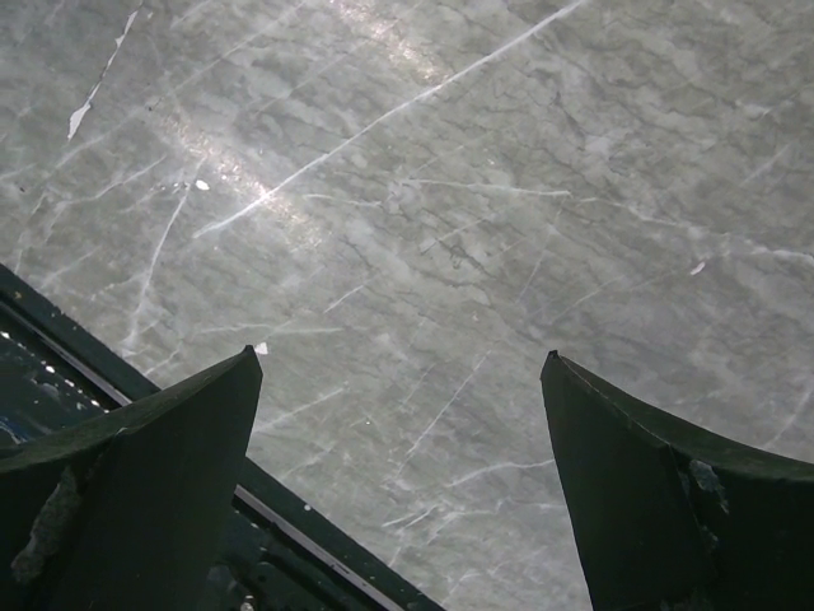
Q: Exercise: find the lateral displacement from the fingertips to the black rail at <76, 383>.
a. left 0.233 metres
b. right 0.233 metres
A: a
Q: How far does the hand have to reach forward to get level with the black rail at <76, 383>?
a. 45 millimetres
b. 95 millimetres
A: b
